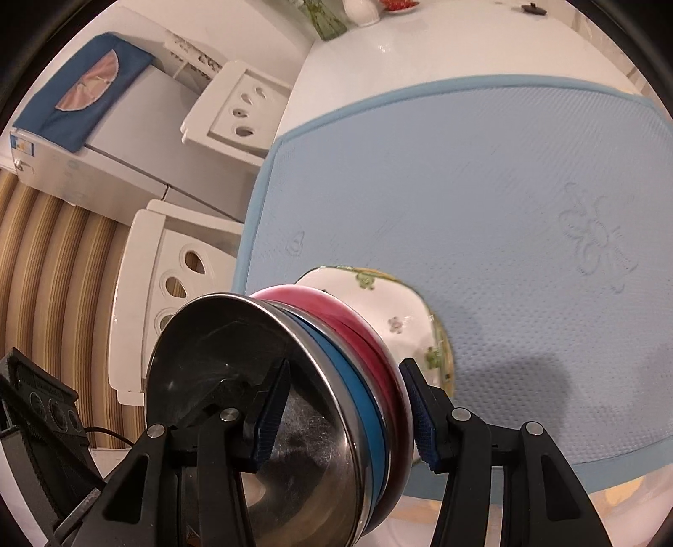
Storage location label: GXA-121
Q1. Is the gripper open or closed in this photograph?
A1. Partly open, around stacked bowls

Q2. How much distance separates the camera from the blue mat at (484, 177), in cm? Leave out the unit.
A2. 20.8

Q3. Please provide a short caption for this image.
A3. Robot gripper holding nested bowls above a table

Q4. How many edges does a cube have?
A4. A cube has twelve edges.

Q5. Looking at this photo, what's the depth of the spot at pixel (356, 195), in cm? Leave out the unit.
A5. 28.2

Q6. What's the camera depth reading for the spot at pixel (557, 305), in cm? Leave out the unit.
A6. 15.7

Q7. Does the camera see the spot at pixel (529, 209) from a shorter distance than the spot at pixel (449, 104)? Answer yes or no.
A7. Yes

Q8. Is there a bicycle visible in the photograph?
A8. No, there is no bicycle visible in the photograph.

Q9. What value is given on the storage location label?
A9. GXA-121

